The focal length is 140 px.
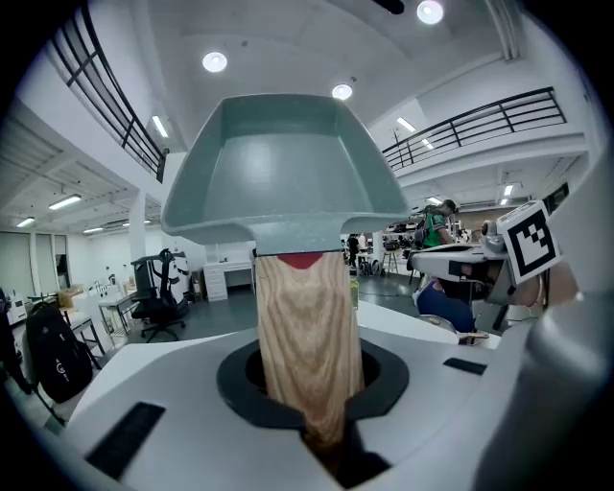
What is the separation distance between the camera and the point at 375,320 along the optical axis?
54.0cm

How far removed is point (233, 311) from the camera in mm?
2213

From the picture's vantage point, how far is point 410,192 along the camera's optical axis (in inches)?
137.30

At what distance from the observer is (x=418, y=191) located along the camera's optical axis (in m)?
3.36

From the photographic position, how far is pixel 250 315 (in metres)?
2.09

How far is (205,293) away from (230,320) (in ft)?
4.03

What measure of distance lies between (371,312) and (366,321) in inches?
3.72

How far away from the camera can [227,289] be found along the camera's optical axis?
3.28 m

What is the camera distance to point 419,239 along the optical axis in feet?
6.11

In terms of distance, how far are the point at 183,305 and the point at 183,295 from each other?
0.29 meters

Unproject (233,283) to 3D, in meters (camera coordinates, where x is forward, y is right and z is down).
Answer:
(3.286, -1.781, 0.897)

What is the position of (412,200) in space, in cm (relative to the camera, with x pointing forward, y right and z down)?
(418.9, 361.4, -157.7)

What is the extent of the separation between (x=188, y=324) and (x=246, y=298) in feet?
4.06

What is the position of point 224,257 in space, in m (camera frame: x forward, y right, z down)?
(3.067, -1.862, 0.243)

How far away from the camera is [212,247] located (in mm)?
2931

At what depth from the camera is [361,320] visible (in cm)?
55.6
